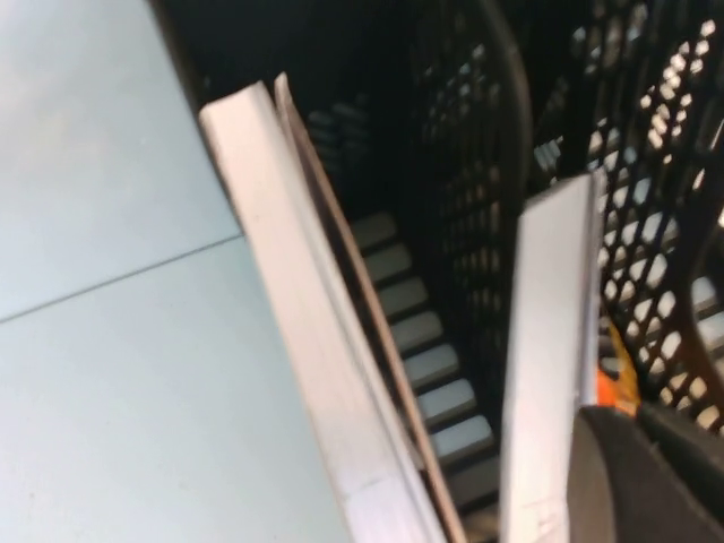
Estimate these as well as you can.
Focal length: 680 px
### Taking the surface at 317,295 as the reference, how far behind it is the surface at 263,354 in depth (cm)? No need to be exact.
30 cm more distance.

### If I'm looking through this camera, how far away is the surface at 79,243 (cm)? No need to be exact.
The surface at 79,243 sits about 48 cm away.

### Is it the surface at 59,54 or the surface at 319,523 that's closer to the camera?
Closer: the surface at 319,523

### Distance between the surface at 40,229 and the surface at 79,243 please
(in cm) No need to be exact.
Estimated: 3 cm.

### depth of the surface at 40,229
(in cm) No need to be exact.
Approximately 49 cm.

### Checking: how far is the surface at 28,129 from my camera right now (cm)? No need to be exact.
Maybe 51 cm.

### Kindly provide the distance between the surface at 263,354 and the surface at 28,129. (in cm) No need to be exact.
Approximately 25 cm.

